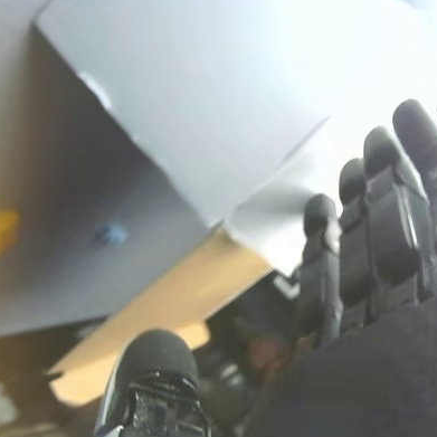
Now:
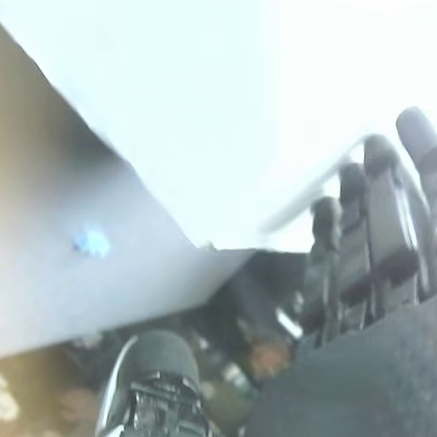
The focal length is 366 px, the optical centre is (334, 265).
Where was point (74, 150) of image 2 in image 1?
[108, 156]
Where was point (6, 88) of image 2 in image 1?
[64, 107]
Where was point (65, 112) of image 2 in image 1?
[105, 126]
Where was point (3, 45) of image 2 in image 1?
[67, 76]
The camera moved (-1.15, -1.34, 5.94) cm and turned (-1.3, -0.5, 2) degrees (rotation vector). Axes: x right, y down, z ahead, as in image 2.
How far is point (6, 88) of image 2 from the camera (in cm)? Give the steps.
In image 1: (64, 107)
Lens distortion: too large to triangulate
Depth ~ 20.1 cm
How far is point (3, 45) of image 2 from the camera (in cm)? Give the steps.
In image 1: (67, 76)
Lens distortion: too large to triangulate
Depth ~ 18.4 cm
